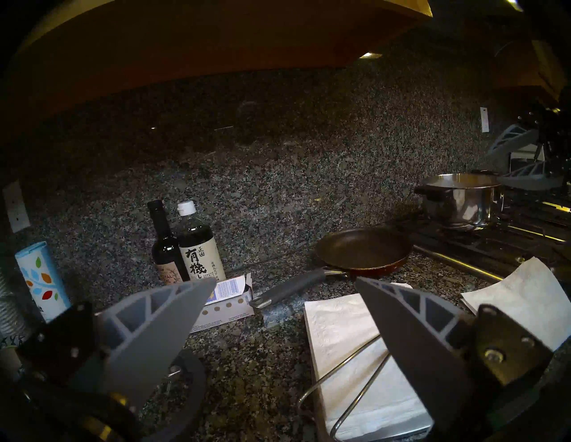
Prompt: Depth estimate for the steel pot at pixel (460, 197), please.
(1) 43.3 centimeters (2) 26.2 centimeters
Response: 1

Prompt: Verify: the backsplash at pixel (277, 172) has smaller depth from the camera than point (109, 78).
(1) No (2) Yes
Response: 1

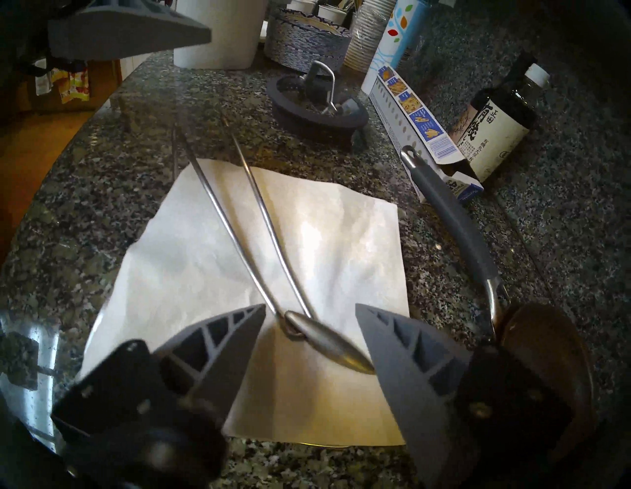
Prompt: Depth estimate for the top napkin at pixel (341, 218), please.
(1) 18.2 centimeters (2) 9.5 centimeters (3) 5.0 centimeters
Response: 1

